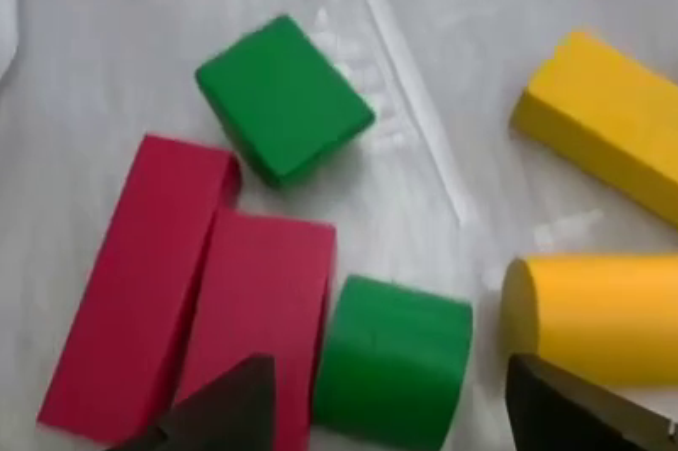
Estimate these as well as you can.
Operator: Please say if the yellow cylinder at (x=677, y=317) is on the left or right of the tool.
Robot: Right
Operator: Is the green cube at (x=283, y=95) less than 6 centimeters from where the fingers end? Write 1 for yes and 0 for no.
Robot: 0
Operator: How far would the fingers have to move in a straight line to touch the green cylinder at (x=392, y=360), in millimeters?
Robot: 7 millimeters
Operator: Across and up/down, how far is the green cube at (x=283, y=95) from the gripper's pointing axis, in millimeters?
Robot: 23 millimeters left and 51 millimeters up
